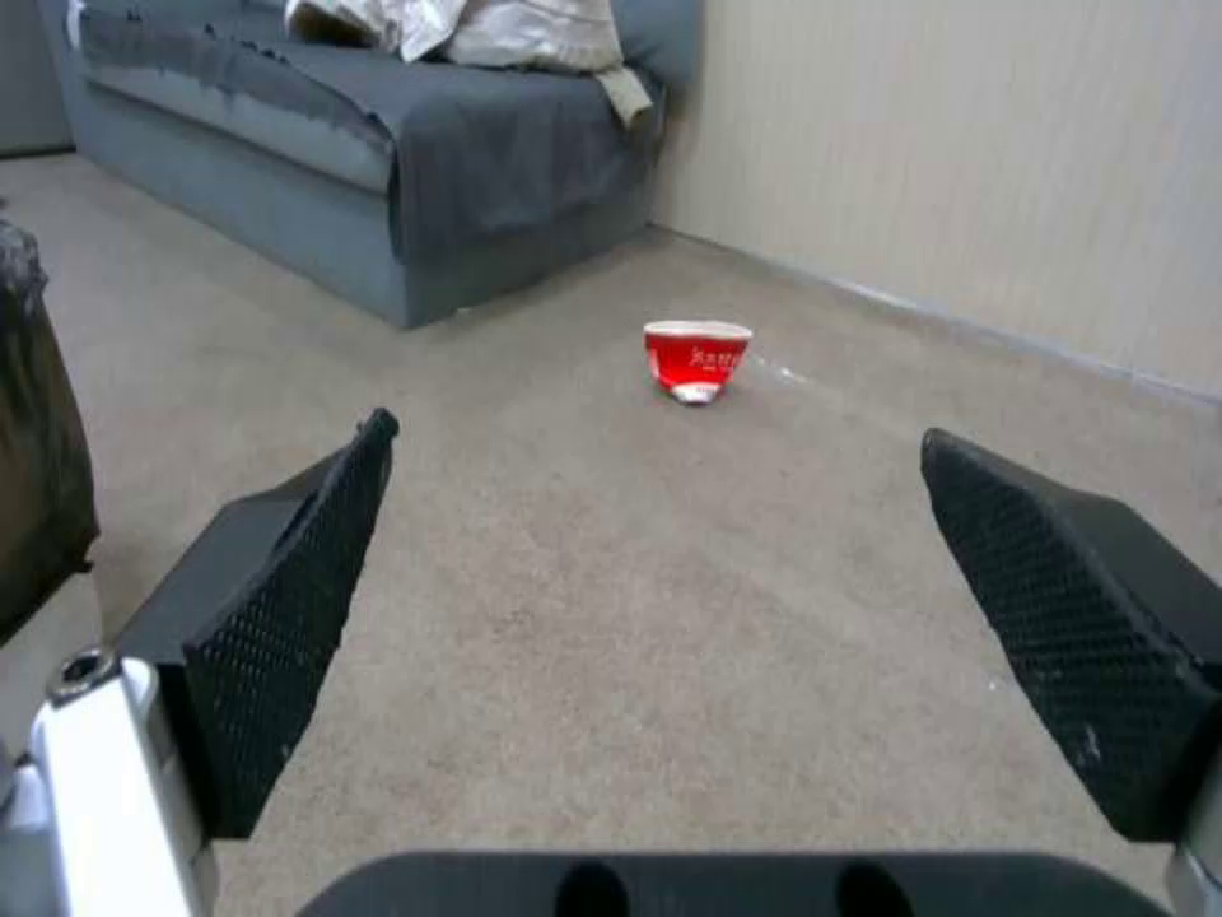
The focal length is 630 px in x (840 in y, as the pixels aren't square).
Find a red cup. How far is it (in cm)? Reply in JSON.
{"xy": [694, 354], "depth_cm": 90.2}
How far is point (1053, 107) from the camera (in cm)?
106.2
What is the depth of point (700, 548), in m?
0.67
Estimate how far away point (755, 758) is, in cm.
47.7
